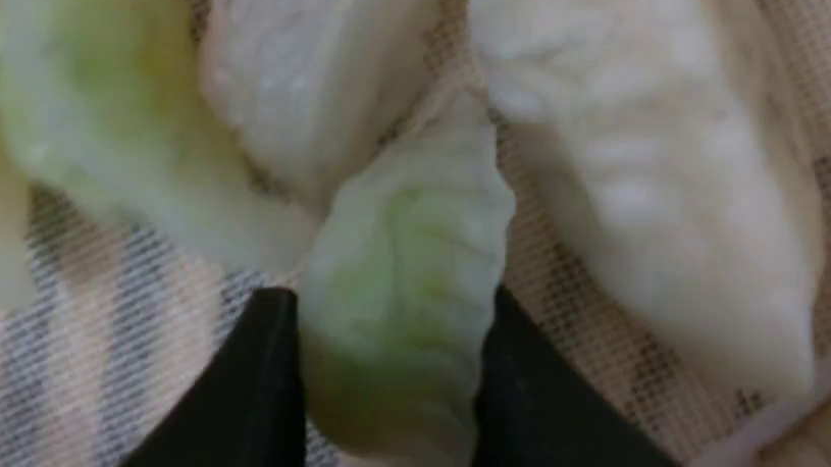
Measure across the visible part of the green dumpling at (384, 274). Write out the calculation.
Actual size ≈ 2.0 cm
Opposite edges: (308, 262), (494, 293)
Size in pixels = √((494 - 308)² + (293 - 262)²) = 189 px
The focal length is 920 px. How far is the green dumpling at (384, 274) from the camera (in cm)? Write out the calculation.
Depth = focal length × actual size / size in pixels = 920 × 2.0 / 189 = 9.7 cm
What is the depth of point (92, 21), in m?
0.11
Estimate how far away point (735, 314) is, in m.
0.11
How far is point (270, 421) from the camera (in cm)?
8.6
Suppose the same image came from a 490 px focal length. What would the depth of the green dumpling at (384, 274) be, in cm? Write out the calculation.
Depth = focal length × actual size / size in pixels = 490 × 2.0 / 189 = 5.2 cm
